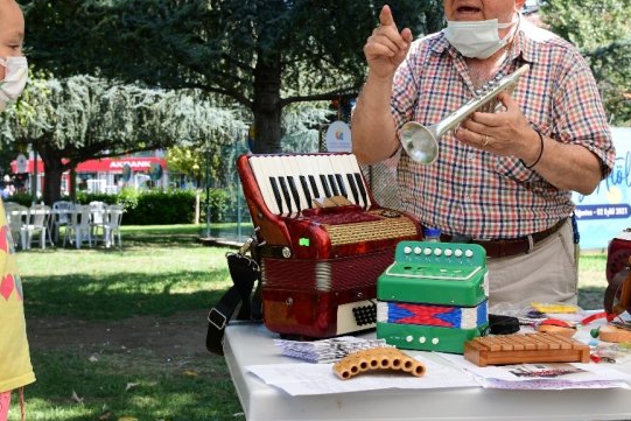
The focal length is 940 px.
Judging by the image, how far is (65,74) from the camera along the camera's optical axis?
37.3 ft

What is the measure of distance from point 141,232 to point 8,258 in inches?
948

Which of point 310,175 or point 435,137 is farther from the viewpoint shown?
point 310,175

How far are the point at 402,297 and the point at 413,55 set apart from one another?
3.60 ft

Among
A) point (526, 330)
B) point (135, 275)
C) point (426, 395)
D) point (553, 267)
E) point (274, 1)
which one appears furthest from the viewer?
point (135, 275)

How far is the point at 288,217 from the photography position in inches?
93.4

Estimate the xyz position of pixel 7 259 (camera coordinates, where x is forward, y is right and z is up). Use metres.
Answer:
(2.12, -0.68, -0.11)

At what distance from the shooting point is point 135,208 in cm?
3212

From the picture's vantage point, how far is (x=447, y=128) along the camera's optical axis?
7.01 ft

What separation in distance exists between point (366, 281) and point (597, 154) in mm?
777

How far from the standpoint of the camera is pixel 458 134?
2404 mm

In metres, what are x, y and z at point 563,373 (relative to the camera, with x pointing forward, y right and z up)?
(1.90, 0.50, -0.33)

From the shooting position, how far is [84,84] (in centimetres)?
2220

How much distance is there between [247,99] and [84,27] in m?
2.50

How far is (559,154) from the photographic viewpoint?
250 cm

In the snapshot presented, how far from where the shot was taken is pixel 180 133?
79.9 feet

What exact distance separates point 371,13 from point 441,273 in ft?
27.4

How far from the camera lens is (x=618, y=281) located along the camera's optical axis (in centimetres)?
251

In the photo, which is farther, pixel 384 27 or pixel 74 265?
pixel 74 265

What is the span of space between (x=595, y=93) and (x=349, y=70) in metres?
8.74

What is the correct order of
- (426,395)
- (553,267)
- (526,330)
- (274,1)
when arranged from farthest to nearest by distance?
1. (274,1)
2. (553,267)
3. (526,330)
4. (426,395)

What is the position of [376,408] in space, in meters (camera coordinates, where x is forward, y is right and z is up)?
(1.83, 0.12, -0.38)

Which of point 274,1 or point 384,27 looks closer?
point 384,27
